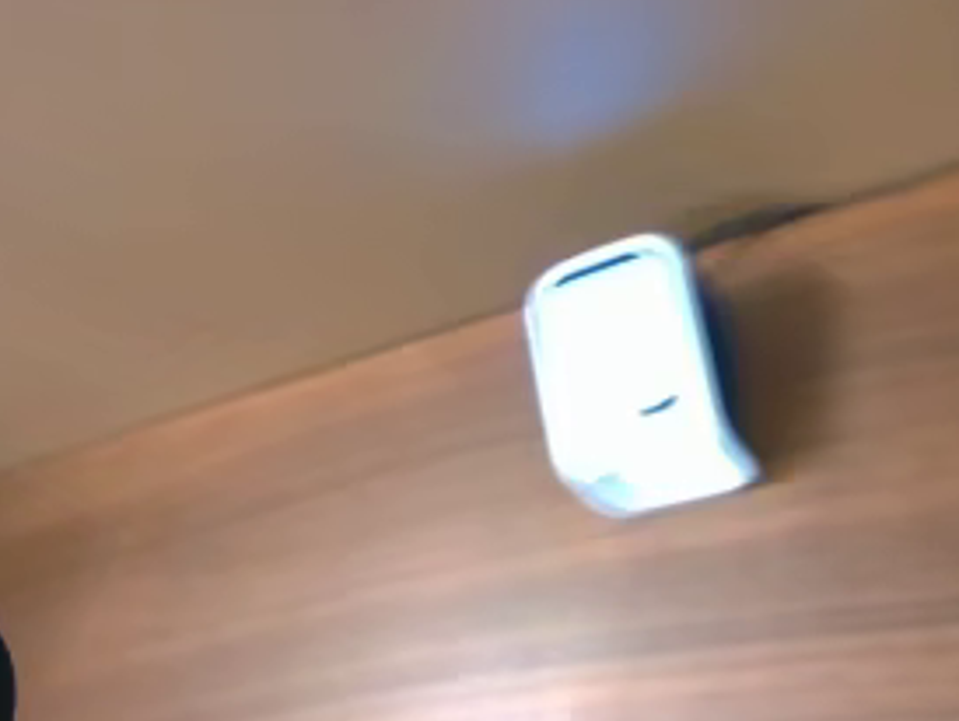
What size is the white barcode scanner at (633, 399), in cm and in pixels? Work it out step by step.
True size ≈ 13.7 cm
Opposite edges: (586, 255), (667, 504)
Apparent size = √((667 − 586)² + (504 − 255)²) = 262 px
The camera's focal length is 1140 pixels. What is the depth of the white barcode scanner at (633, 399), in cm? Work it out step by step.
Distance = focal length × true size ÷ apparent size = 1140 × 13.7 ÷ 262 = 59.6 cm
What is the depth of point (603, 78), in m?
0.563
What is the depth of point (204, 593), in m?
0.786
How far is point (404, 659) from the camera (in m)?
0.661
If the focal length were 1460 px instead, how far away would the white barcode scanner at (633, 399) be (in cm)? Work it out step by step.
Distance = focal length × true size ÷ apparent size = 1460 × 13.7 ÷ 262 = 76.3 cm
